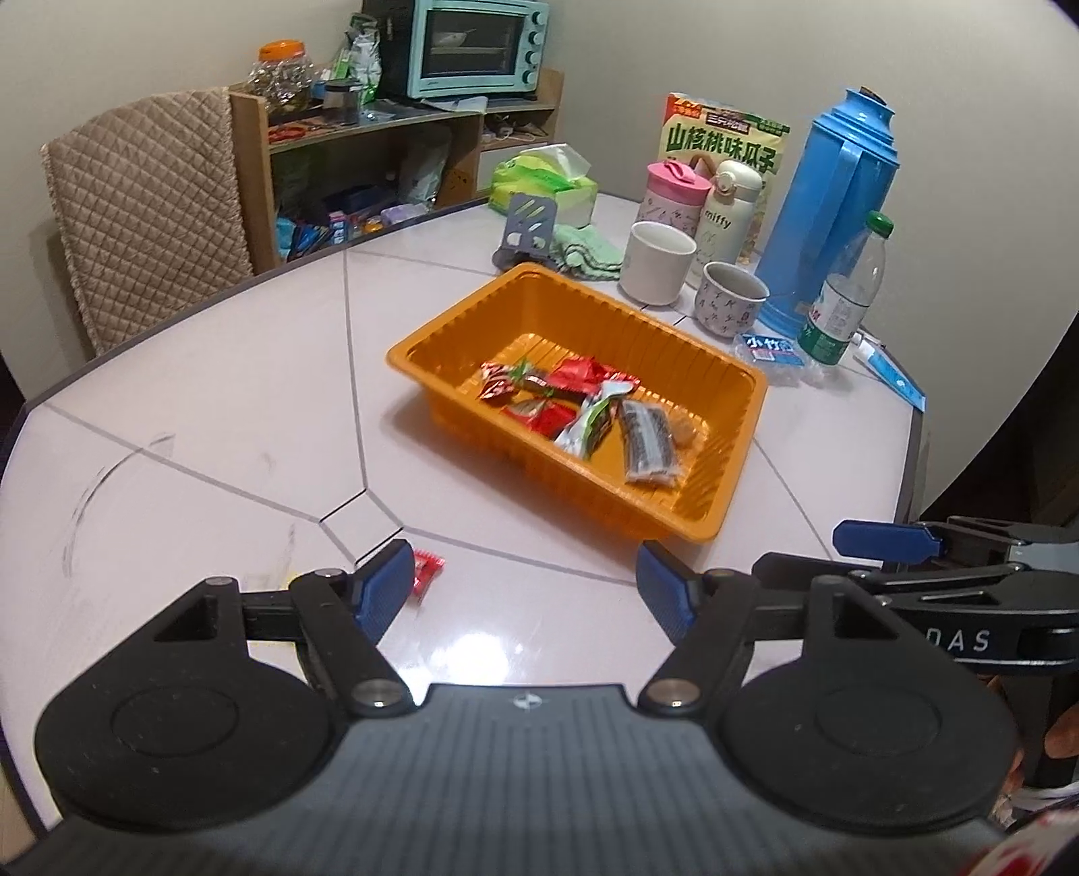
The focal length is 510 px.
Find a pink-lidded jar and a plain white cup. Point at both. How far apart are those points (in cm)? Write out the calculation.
Pink-lidded jar: pixel (676, 196), depth ~ 60.0 cm
Plain white cup: pixel (661, 253), depth ~ 54.8 cm
Gap in the image plane ~ 11.3 cm
Depth gap = 60.0 - 54.8 = 5.2 cm
Distance = sqrt(gap in the image plane**2 + depth gap**2) = sqrt(11.3**2 + 5.2**2) = 12.4 cm
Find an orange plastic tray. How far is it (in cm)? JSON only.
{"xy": [537, 315], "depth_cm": 51.7}
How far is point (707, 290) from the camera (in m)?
0.555
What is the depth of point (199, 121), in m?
0.740
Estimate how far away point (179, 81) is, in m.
0.760
